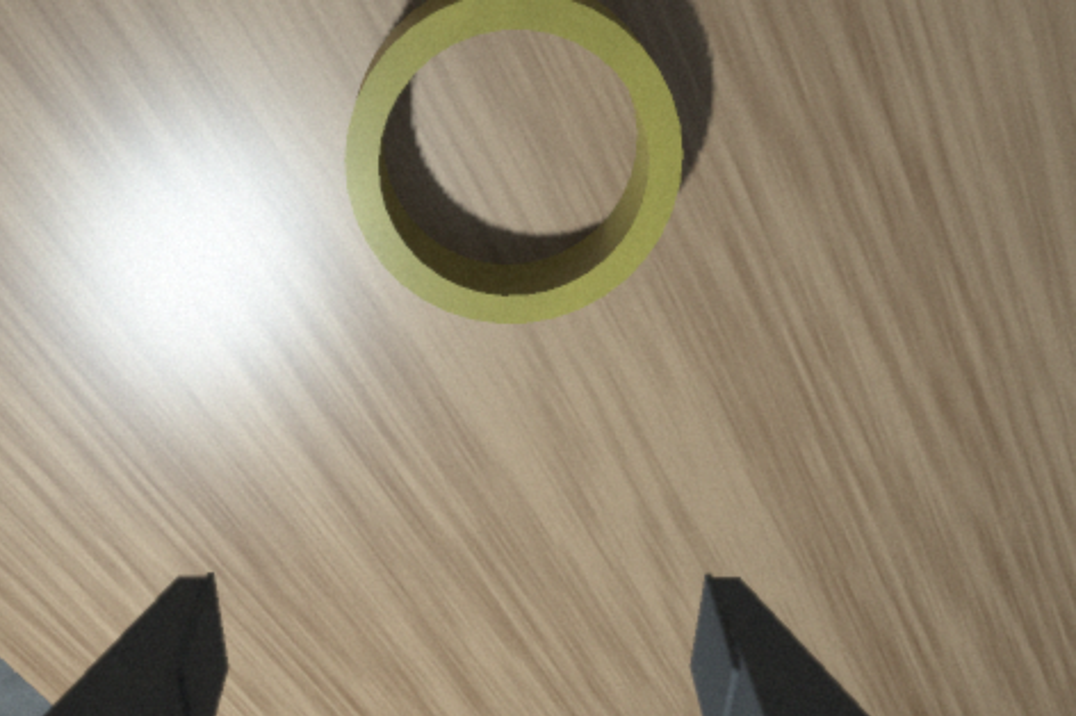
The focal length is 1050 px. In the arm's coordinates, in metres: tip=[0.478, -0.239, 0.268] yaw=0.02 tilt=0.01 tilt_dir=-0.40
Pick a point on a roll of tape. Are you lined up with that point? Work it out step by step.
Roll of tape: at (557, 272)
Where the gripper would land: (458, 166)
Gap right in the image ≈ 0.030 m
Gap up in the image ≈ -0.029 m
Image right, in the arm's axes = (cos(yaw), sin(yaw)) = (cos(0.02), sin(0.02)) = (1.000, 0.020)
Image up, in the arm's axes = (-sin(yaw), cos(yaw)) = (-0.020, 1.000)
Move = gap right × image right + gap up × image up = 0.030 × (1.000, 0.020) + (-0.029) × (-0.020, 1.000) = (0.031, -0.028) m
New position = tip + move = (0.478, -0.239) + (0.031, -0.028) = (0.509, -0.267) m
Distance to move = √(0.031² + (-0.028)²) = 0.042 m
Lined up (within 0.02 m)? 0.042 ≥ 0.02, so no
